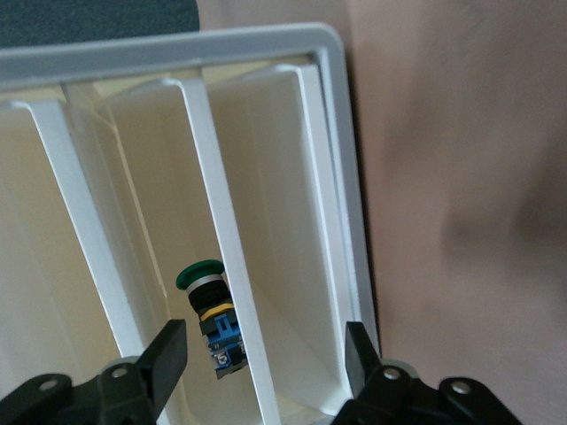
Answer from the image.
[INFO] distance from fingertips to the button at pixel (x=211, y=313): 3.3 inches.
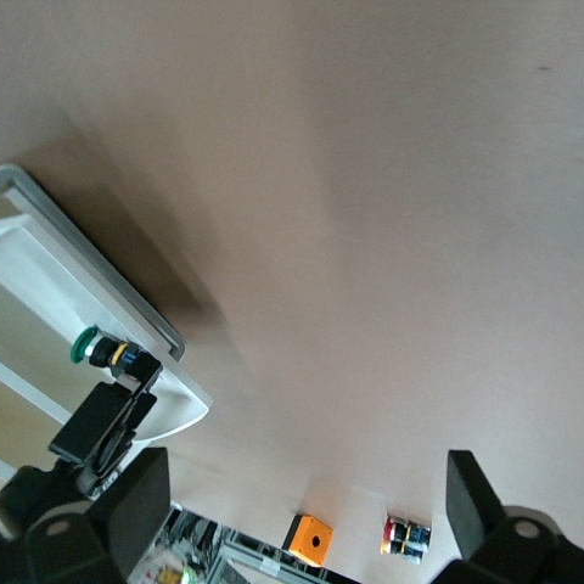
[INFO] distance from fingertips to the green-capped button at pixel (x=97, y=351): 13.3 inches.
